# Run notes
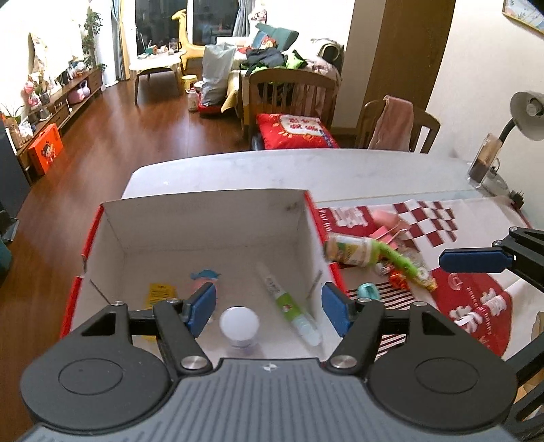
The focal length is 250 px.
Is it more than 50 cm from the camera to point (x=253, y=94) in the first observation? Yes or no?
Yes.
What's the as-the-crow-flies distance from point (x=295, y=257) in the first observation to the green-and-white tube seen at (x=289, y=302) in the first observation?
8.6 cm.
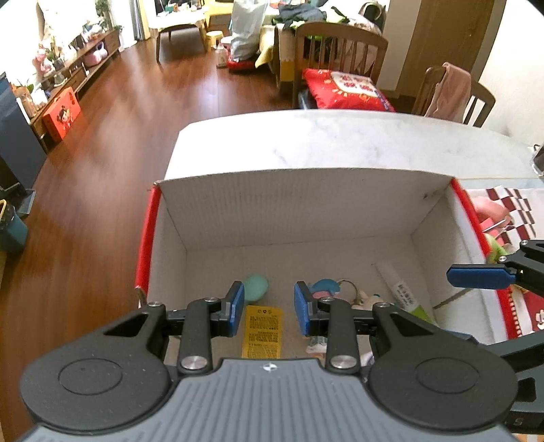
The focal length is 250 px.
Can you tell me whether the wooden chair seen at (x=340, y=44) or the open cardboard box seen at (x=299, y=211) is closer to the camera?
The open cardboard box.
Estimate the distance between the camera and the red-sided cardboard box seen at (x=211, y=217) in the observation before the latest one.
34.0 cm.
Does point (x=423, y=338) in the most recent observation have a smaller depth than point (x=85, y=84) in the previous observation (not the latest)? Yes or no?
Yes.
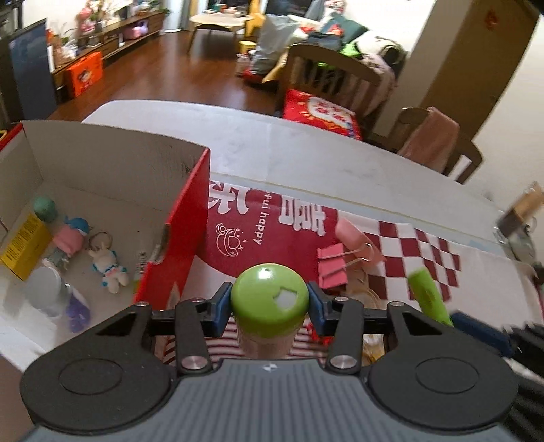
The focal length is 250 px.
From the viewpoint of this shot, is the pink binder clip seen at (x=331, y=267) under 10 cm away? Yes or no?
No.
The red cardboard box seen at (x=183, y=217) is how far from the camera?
18.6 cm.
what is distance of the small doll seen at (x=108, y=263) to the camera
21.8 cm.
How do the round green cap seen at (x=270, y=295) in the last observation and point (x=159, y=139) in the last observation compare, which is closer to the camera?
The round green cap seen at (x=270, y=295) in the last observation.
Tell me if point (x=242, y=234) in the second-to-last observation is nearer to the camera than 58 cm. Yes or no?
Yes.
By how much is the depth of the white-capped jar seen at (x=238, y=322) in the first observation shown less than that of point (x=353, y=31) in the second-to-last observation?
63.2 cm.
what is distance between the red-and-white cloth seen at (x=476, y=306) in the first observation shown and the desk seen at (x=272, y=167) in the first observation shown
50.8 cm.
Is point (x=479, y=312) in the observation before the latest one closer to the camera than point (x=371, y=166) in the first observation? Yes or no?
Yes.
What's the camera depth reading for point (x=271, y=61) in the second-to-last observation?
168.5 cm.
